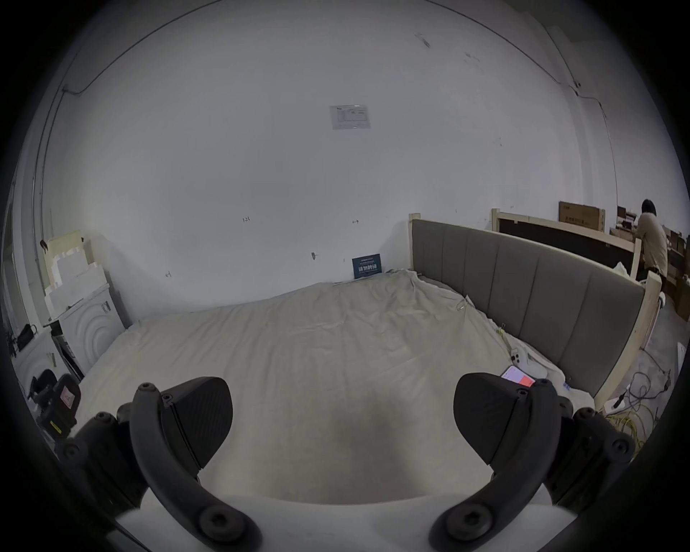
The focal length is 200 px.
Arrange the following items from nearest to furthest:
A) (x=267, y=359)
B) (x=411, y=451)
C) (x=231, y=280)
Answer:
(x=411, y=451), (x=267, y=359), (x=231, y=280)

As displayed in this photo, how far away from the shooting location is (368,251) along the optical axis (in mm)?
1233

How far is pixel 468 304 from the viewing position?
26.70 inches

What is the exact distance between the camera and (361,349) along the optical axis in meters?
0.615

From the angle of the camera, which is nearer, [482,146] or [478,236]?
[478,236]

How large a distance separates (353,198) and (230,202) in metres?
0.701

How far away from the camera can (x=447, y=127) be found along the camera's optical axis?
1.047 meters

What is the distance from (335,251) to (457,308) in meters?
0.743

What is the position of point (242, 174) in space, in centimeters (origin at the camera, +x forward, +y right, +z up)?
(94.4, -57.2, 56.4)

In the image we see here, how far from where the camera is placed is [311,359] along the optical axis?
23.72 inches

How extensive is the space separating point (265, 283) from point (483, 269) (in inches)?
43.70

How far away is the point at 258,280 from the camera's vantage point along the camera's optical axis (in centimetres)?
114.7

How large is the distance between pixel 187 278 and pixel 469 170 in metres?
2.064

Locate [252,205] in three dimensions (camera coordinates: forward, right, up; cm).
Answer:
(101.4, -51.6, 39.5)

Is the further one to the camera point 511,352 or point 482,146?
point 482,146

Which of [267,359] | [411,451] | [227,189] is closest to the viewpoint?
[411,451]

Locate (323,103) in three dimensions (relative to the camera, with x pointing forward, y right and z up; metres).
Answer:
(0.891, -0.128, 0.994)

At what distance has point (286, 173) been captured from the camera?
99.9 cm

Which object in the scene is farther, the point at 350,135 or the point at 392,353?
the point at 350,135

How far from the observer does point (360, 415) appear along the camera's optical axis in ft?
1.316

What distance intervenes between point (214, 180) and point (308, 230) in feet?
2.076

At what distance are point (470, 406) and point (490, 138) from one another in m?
1.912

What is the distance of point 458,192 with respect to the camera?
122.0cm
